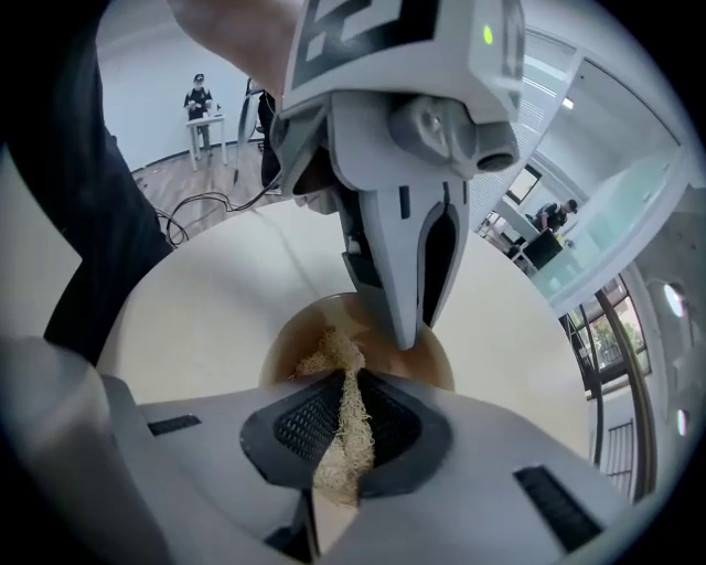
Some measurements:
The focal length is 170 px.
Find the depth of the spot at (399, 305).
About 9.9cm from the camera.

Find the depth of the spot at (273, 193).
About 134.5cm from the camera.

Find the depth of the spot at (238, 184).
About 133.2cm from the camera.

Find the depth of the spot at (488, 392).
About 13.9cm from the camera.

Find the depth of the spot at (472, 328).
About 19.1cm from the camera.

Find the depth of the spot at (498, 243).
About 254.8cm from the camera.

